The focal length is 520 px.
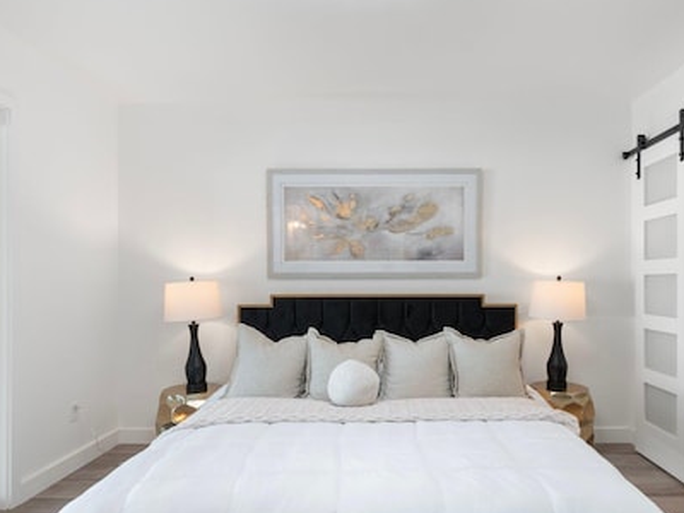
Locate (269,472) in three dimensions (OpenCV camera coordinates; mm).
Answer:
(-260, 793, 1881)

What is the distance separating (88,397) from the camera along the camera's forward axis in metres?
3.73

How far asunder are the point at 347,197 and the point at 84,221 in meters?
1.82

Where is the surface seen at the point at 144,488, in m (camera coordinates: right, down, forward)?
(-0.67, 0.80, 1.82)

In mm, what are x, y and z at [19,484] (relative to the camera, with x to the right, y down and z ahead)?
(-1811, 1301, 3053)

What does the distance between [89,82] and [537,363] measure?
3.77 m

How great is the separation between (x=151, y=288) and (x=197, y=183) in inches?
34.3

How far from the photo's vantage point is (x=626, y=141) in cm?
380

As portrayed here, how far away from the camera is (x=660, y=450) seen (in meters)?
3.25

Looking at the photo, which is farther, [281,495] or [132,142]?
[132,142]

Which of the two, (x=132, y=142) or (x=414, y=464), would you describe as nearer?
(x=414, y=464)

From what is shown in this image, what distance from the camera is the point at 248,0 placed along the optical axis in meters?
2.62

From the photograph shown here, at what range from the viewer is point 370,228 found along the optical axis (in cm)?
391

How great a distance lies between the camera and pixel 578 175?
381 cm

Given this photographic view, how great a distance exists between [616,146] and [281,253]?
268 centimetres

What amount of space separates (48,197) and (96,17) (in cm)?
114

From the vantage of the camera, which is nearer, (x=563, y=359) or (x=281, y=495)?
(x=281, y=495)

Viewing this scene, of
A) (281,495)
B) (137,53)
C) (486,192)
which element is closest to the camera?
(281,495)

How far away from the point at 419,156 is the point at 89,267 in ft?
8.17

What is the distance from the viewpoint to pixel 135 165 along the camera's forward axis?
4.15 meters

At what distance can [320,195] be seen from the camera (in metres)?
3.95

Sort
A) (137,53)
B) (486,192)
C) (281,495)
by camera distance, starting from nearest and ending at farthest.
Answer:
1. (281,495)
2. (137,53)
3. (486,192)

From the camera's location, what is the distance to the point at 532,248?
381 cm
